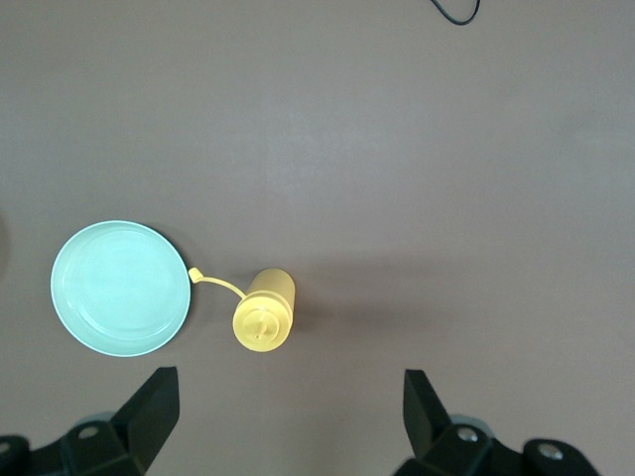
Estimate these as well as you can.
Does the gap between the lens and point x=301, y=39 exceed 200 mm?
=> Yes.
What's the range from the camera to point x=310, y=99? Use mm. Reply in plain English.
=> Somewhere near 537 mm.
What distance separates point x=251, y=338 from the camera? Use mm. Reply in plain English.
=> That's 399 mm.
Estimate the distance from the camera to point x=332, y=434. Use mm. Reply in plain English.
=> The depth is 595 mm.
How far does point x=332, y=434 sit from point x=301, y=39? Use mm. Reply in plain English.
=> 587 mm or so.
Camera distance of point x=118, y=54? Use mm. Reply in plain English.
=> Looks like 530 mm.
please estimate depth for point x=120, y=313
Use mm. Reply in plain English.
=> 565 mm from the camera.
What depth would a depth sensor at the camera report for point x=26, y=238? Use mm. Reply in plain English.
=> About 560 mm.
